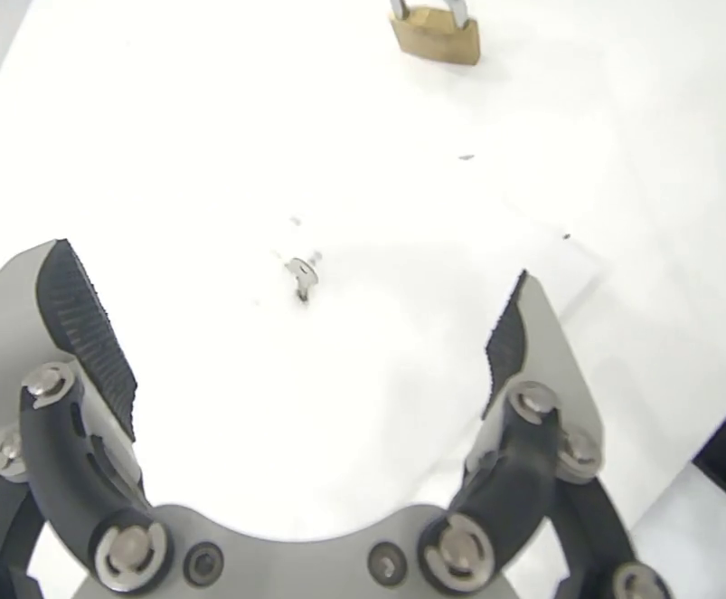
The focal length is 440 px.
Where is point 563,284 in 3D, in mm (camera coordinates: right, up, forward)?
(96, 7, 219)

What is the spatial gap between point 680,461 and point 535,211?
0.128 meters

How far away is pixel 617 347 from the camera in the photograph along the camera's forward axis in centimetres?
21.3

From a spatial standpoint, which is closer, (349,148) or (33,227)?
(349,148)

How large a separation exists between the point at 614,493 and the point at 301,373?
16.4cm

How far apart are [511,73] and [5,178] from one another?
42.3 cm

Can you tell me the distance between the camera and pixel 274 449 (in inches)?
10.44

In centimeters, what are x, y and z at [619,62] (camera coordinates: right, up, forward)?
(12.7, 11.6, 21.2)

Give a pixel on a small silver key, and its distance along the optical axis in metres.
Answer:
(301, 271), 0.259 metres

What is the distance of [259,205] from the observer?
26.9cm

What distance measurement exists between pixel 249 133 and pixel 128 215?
0.378 ft

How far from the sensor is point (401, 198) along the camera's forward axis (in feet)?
0.795

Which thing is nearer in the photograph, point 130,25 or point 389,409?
point 389,409

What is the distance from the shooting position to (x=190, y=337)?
28.4cm

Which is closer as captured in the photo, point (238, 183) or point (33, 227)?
point (238, 183)

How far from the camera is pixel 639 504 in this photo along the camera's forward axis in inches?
8.28

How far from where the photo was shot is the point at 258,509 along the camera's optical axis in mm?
268

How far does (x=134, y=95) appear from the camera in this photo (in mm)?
301
